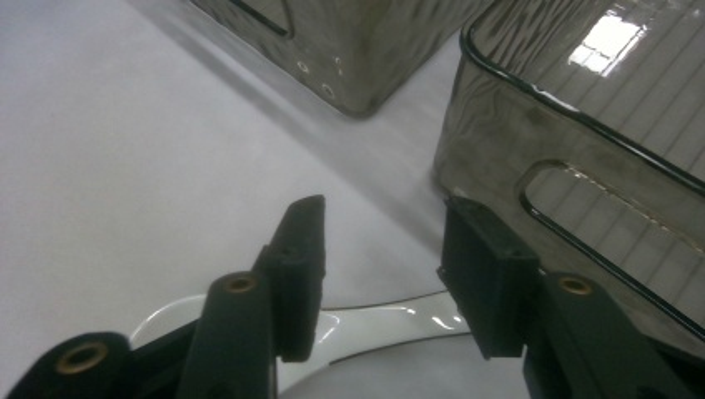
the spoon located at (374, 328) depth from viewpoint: 137 mm
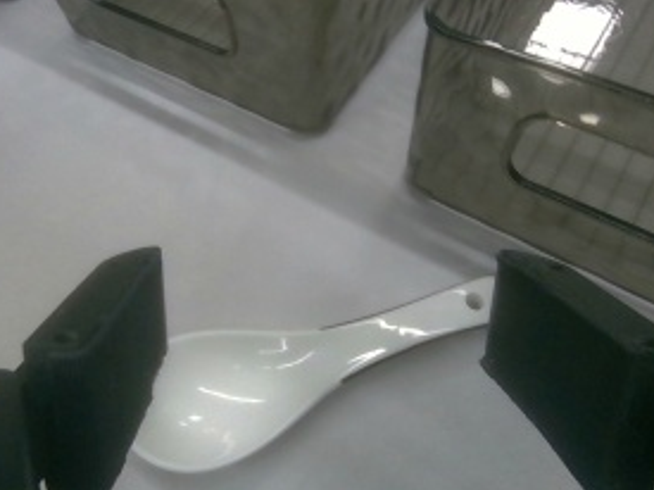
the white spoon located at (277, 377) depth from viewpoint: 167 mm
